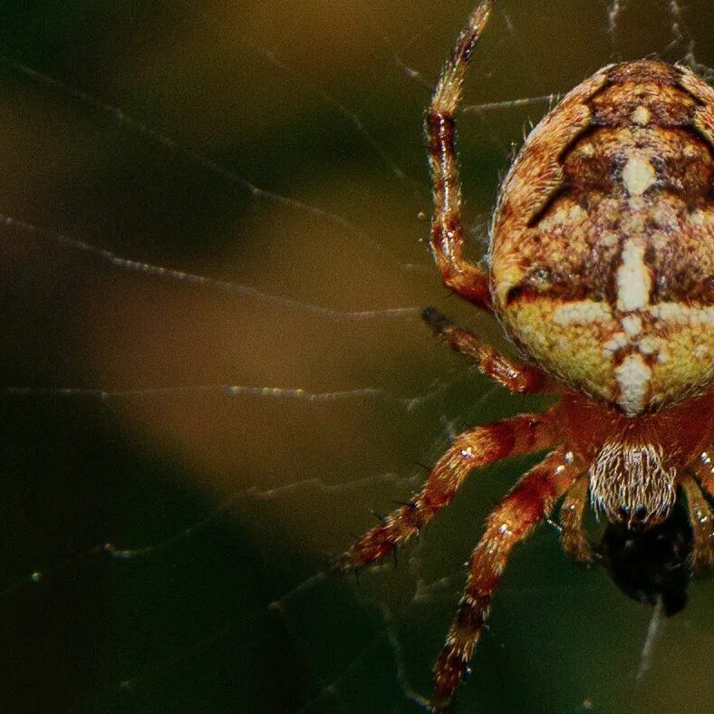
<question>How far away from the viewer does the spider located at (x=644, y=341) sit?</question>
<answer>5.3 centimetres from the camera.</answer>
